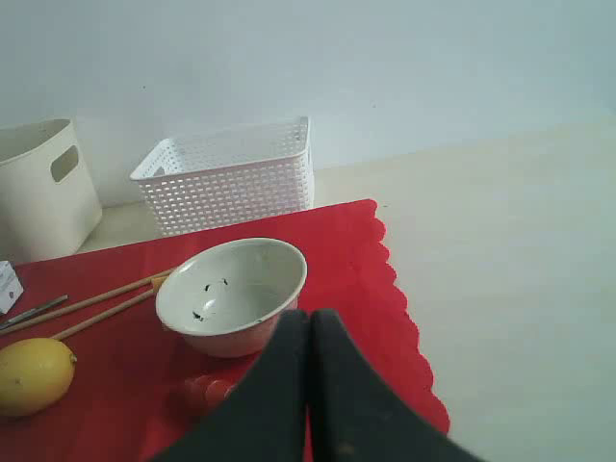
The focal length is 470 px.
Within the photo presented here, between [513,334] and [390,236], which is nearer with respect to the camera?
[513,334]

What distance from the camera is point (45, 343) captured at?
0.384 meters

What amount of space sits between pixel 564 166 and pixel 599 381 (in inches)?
13.05

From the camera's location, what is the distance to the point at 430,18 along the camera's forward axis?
59.7 centimetres

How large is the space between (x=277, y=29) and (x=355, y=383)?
1.923 ft

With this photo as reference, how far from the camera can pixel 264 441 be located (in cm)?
6.4

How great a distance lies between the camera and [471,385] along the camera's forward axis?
0.333m

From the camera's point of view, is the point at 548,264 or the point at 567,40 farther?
the point at 567,40

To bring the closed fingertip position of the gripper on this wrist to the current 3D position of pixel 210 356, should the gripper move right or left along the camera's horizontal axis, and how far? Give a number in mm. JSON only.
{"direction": "left", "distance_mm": 81}

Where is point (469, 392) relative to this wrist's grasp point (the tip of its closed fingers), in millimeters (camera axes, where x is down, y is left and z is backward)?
(90, -110, -208)

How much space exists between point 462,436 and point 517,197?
1.034 feet

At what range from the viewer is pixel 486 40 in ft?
2.010

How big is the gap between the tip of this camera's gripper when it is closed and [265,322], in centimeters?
23.8

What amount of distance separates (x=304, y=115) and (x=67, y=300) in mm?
373

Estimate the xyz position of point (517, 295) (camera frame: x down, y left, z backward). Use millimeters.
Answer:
(70, -178, -402)

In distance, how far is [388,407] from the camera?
0.245 ft

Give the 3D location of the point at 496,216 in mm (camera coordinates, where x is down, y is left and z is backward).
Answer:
(4, -204, -511)

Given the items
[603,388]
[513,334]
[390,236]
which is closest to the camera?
[603,388]

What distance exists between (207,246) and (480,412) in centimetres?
33.9

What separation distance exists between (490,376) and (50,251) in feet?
1.668

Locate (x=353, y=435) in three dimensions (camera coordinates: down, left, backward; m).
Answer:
(0.031, -0.007, -0.067)

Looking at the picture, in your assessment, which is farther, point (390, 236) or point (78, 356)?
point (390, 236)

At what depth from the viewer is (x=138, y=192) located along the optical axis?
721 millimetres

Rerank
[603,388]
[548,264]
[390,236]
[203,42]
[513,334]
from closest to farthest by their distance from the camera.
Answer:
[603,388], [513,334], [548,264], [390,236], [203,42]

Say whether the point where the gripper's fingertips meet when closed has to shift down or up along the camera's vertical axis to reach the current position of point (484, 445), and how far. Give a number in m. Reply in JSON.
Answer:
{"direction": "down", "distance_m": 0.109}

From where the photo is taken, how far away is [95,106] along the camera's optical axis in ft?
2.147

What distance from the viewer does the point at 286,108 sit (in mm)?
656
